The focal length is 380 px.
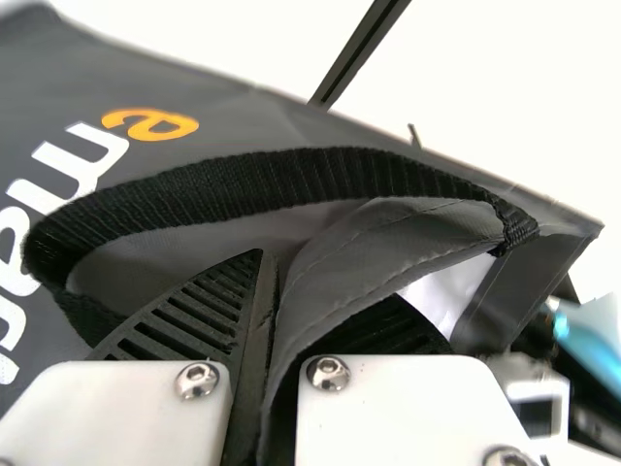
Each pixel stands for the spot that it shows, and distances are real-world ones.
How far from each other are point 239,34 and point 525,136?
2.088ft

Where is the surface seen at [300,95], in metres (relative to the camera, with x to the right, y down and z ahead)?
(-0.013, -0.168, 0.482)

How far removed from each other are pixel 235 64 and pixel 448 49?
0.269 meters

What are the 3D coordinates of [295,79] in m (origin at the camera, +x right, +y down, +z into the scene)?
(-0.018, -0.177, 0.452)

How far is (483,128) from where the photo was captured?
706mm

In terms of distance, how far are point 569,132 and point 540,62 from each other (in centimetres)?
22.3

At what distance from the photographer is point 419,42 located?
44.9 cm

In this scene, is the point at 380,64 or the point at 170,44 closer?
the point at 170,44

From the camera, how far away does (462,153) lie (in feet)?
2.133

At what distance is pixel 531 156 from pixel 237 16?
0.643 metres

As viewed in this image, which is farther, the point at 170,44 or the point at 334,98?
the point at 334,98

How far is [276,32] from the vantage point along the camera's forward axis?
381 mm

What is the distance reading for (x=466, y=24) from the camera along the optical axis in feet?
1.450

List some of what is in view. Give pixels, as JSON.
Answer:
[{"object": "black webbing handle", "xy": [244, 179]}]

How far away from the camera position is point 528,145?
2.477 ft

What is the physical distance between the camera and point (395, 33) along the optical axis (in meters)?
0.425

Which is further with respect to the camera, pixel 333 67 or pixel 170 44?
pixel 333 67

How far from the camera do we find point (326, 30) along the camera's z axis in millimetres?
396
